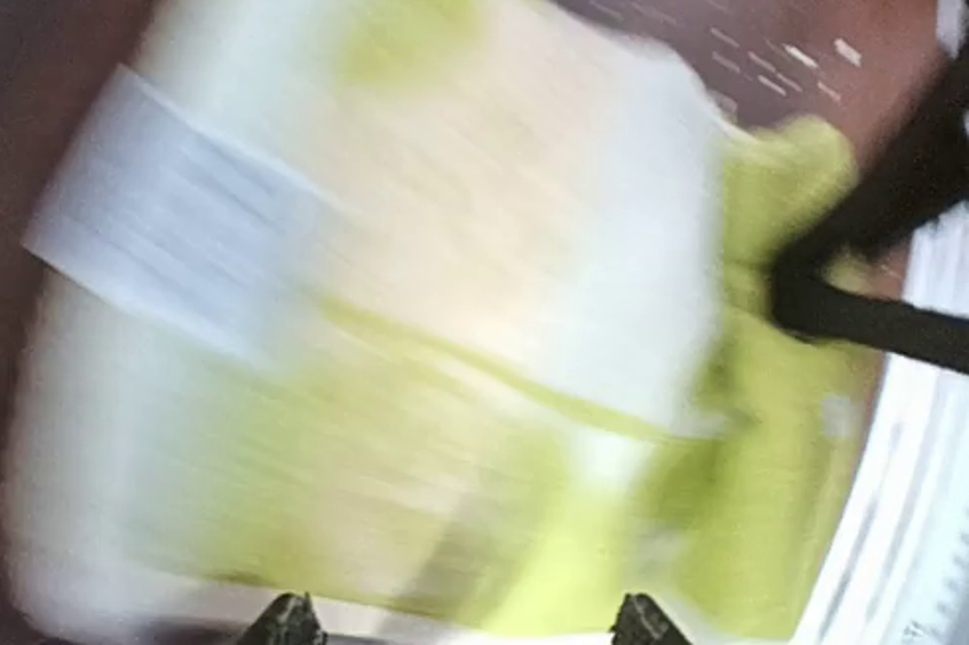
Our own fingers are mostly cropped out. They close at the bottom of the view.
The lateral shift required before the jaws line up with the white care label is 53 mm to the left.
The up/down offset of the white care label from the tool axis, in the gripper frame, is 51 mm up.
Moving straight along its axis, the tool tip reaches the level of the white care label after 42 mm.
